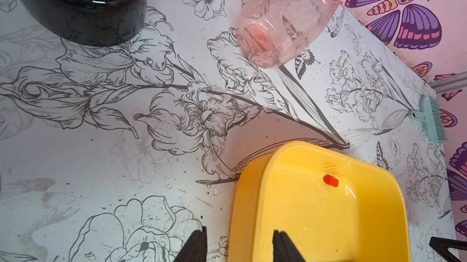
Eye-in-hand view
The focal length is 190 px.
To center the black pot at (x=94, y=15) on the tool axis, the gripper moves 11 centimetres to the left and 10 centimetres up.
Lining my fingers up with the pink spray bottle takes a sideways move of 5 centimetres to the right.
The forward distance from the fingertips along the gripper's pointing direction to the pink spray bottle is 15 centimetres.
